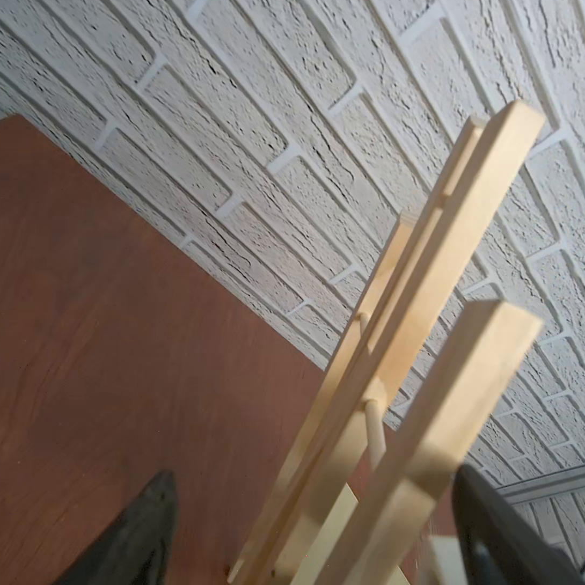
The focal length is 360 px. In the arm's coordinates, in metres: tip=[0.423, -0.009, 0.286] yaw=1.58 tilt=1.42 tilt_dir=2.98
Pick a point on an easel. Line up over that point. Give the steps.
Easel: at (429, 250)
Spot straight below the gripper: (319, 477)
Offset right in the image ≈ -0.004 m
Offset up in the image ≈ 0.047 m
Image right, in the arm's axes = (cos(yaw), sin(yaw)) = (cos(1.58), sin(1.58)) = (-0.009, 1.000)
Image up, in the arm's axes = (-sin(yaw), cos(yaw)) = (-1.000, -0.009)
Move = offset right × image right + offset up × image up = -0.004 × (-0.009, 1.000) + 0.047 × (-1.000, -0.009) = (-0.047, -0.004) m
Target = tip + move = (0.423, -0.009) + (-0.047, -0.004) = (0.376, -0.013) m
Distance to move = √((-0.047)² + (-0.004)²) = 0.047 m
Already lined up (within 0.02 m)? 0.047 ≥ 0.02, so no
